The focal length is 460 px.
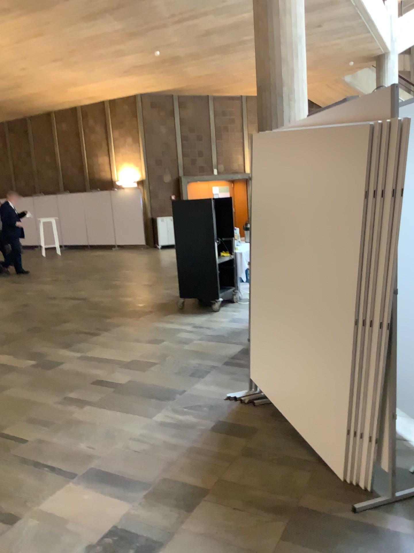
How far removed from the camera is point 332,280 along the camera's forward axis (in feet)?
7.62

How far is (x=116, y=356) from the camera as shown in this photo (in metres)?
4.55

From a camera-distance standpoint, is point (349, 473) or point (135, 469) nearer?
point (349, 473)

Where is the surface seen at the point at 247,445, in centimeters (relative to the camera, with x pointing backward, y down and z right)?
(-281, 104, 25)

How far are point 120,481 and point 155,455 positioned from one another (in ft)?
0.96

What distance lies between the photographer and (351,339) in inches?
87.3

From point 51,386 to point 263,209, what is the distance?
2.39 meters

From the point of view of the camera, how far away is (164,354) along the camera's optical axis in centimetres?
454

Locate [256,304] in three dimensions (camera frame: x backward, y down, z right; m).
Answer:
(-3.22, 0.21, 0.34)

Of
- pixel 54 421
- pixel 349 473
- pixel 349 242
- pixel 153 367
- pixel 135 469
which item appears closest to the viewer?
pixel 349 242

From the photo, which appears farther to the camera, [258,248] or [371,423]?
[258,248]

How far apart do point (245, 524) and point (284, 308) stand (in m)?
1.23

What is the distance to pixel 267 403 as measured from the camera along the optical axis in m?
3.30

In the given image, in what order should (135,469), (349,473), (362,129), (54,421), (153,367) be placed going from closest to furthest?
1. (362,129)
2. (349,473)
3. (135,469)
4. (54,421)
5. (153,367)

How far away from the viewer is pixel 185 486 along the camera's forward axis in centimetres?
245

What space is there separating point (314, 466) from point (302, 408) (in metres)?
0.34

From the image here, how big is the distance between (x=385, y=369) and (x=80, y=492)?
172cm

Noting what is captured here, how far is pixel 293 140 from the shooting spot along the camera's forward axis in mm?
2527

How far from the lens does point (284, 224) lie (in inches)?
108

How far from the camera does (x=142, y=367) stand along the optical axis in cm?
423

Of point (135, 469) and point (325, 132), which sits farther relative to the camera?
point (135, 469)

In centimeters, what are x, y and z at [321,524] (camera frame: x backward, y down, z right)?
(-210, 115, 52)

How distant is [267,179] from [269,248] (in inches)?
17.3
